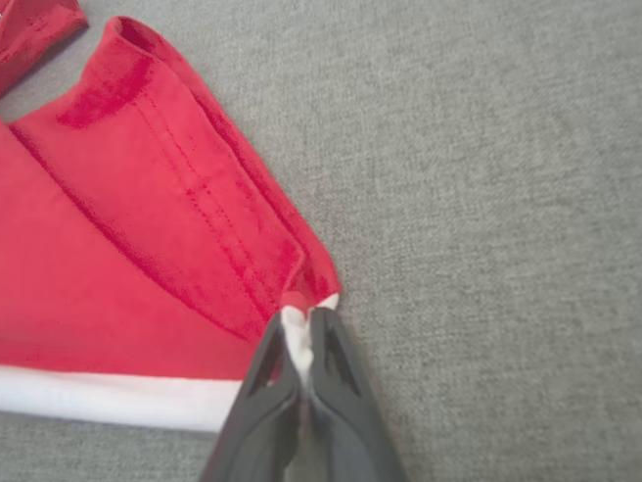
the surface at (500, 330) depth (cm) = 8.8
the surface at (205, 351) depth from viewpoint (cm) = 11.6
the surface at (541, 316) camera distance (cm) = 8.7
camera range to the surface at (302, 112) (cm) = 14.5
the surface at (44, 460) depth estimate (cm) = 11.8
